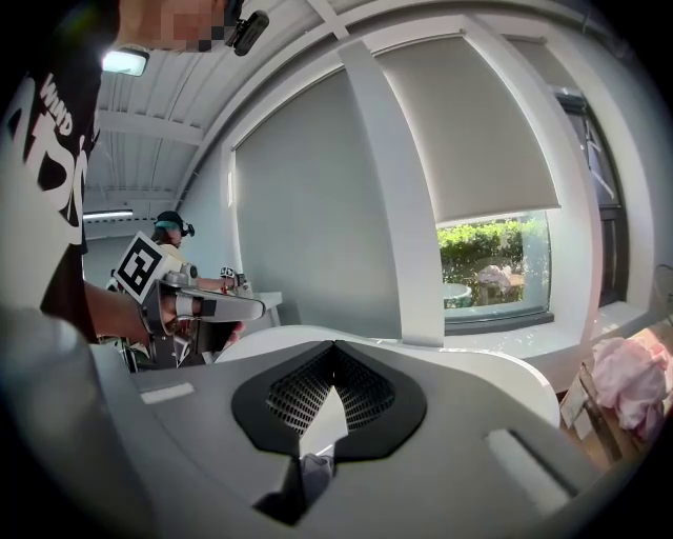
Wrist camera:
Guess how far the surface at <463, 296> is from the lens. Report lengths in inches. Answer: 33.0 in.
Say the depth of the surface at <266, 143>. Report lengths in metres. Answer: 1.190 m.
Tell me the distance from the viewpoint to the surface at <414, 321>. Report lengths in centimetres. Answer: 67.5 cm.
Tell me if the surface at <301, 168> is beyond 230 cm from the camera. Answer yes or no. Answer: No.
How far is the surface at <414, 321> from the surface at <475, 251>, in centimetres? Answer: 58.6 cm.
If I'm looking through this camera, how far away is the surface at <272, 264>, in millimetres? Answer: 1290 mm.
